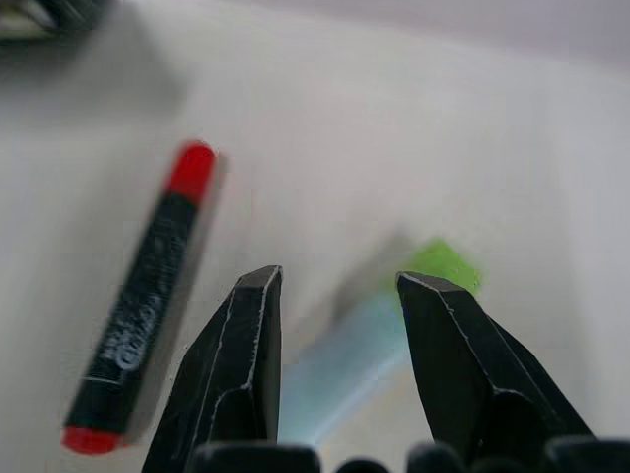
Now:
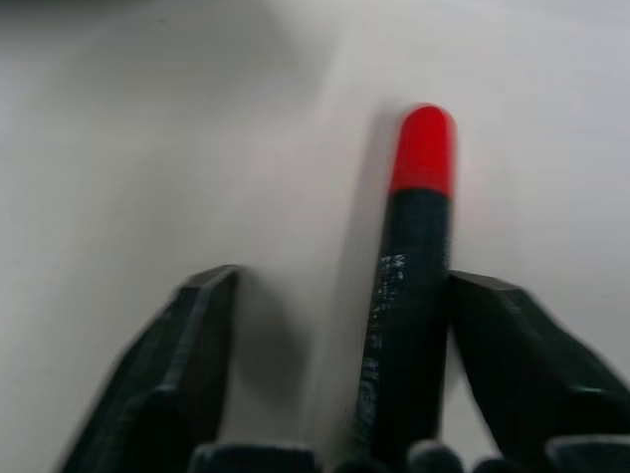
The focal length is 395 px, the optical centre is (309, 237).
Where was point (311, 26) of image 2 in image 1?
[201, 91]
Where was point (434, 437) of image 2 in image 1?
on the gripper
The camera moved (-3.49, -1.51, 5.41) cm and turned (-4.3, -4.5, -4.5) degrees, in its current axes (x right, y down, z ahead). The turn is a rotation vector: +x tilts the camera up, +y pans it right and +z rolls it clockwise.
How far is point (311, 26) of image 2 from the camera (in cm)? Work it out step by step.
Match in image 1: (201, 91)
Lens distortion: small
Without the rotation = (201, 91) rotated by (4.3, 4.5, 4.5) degrees = (244, 52)
Shift in x = 244 - 311 = -67 px
Pixels from centre = 244 - 309 = -65 px
Depth = (focal length * move right - pixels from centre * move ahead) / shift = (395 * (-3.49) - (-65) * 5.41) / (-67) = (-1378.55 - (-351.65)) / (-67) = -1026.9 / (-67) = 15.3 cm
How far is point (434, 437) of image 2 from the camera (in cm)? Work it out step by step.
Match in image 1: it moves with the camera, so can't triangulate
Depth: about 7.9 cm
